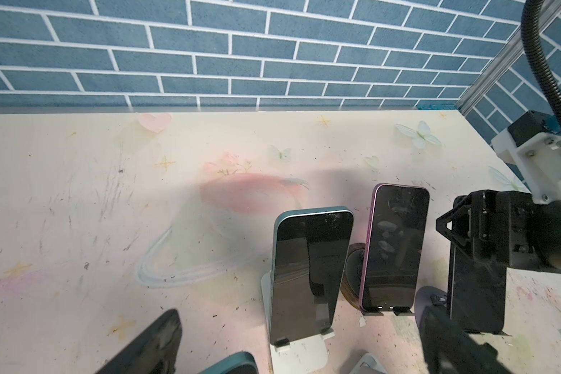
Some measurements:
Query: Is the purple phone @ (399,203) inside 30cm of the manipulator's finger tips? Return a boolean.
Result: True
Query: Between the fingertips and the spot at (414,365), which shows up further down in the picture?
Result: The spot at (414,365).
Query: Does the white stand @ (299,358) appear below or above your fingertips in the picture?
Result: Below.
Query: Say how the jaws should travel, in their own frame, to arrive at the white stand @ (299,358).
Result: 0.0cm to the left; 21.2cm down; 9.5cm forward.
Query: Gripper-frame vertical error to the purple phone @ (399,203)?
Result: 6.8cm down.
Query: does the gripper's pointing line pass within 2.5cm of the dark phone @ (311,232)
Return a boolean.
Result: False
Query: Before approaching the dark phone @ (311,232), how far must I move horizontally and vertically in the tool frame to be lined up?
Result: 1.0cm to the right; 4.4cm down.
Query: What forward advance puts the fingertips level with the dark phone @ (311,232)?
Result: 9.6cm.
